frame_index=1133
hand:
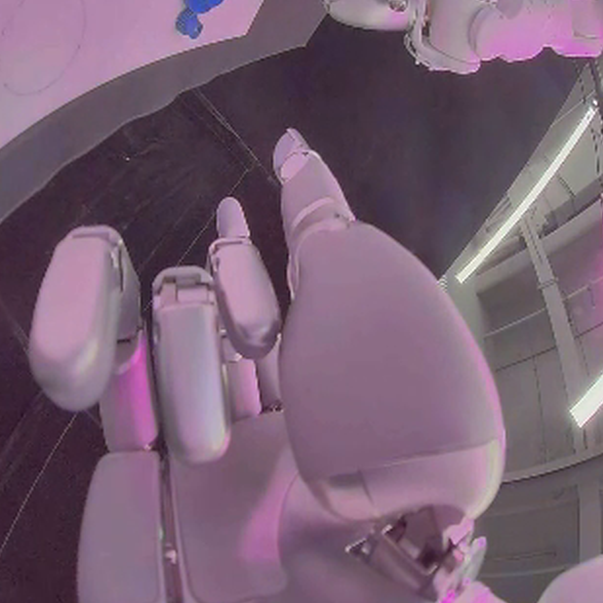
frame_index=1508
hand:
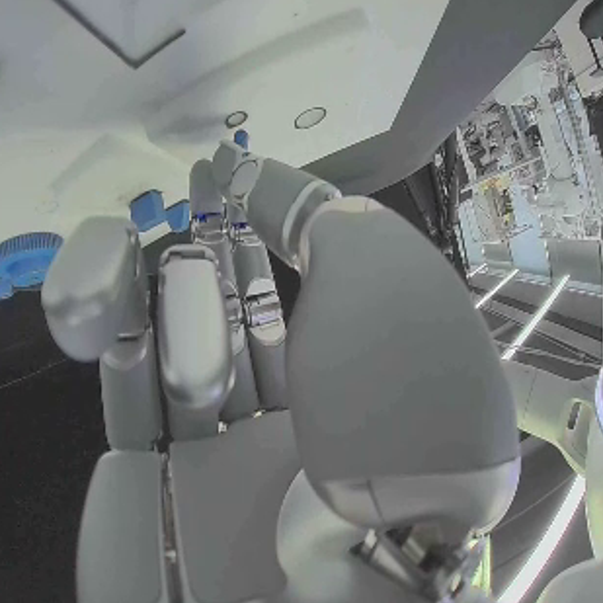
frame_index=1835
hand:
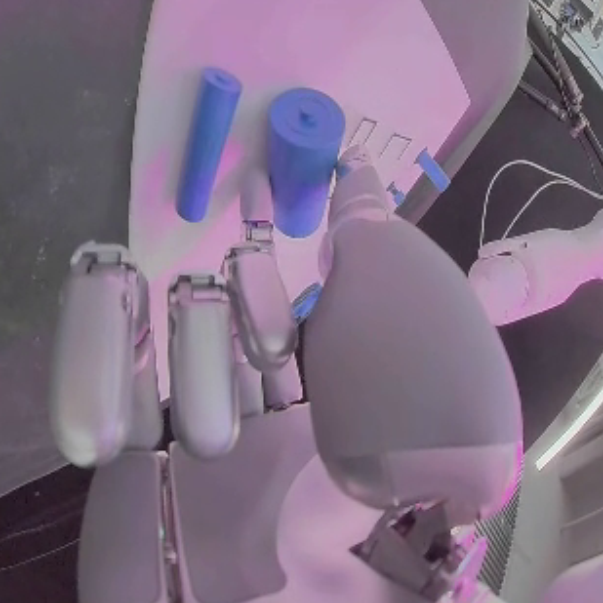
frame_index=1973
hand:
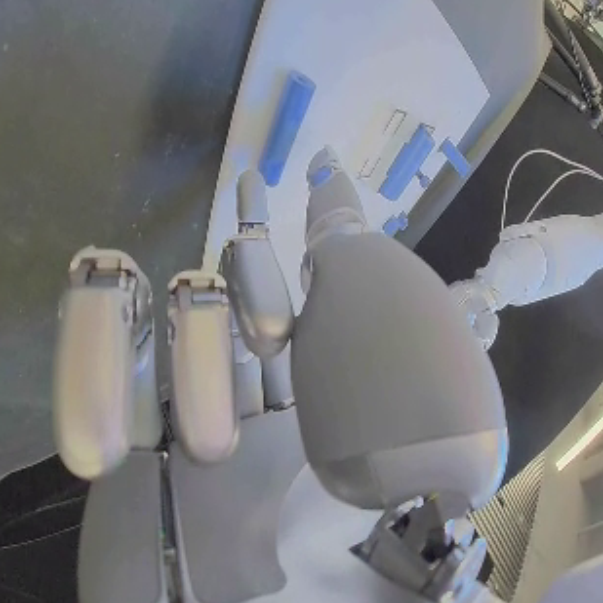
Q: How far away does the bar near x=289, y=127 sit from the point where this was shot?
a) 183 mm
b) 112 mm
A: b
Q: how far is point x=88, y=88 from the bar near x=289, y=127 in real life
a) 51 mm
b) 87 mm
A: b
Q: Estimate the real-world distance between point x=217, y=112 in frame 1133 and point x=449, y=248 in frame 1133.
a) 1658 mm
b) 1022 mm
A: b
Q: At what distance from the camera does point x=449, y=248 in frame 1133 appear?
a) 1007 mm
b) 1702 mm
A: a
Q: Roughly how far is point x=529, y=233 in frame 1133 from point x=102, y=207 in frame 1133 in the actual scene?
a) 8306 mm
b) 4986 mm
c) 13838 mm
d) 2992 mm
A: d
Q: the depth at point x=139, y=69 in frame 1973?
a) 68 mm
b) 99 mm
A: a
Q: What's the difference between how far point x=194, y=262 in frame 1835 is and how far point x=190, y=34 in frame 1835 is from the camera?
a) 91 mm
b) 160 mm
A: a
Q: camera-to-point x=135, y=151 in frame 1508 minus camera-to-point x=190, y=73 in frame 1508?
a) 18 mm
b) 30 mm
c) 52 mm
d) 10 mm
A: b
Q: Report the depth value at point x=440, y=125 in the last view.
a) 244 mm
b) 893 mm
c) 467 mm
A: a
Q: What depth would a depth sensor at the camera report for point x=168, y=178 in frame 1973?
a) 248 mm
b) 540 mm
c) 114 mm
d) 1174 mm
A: c
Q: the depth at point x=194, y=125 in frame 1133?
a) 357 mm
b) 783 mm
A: b
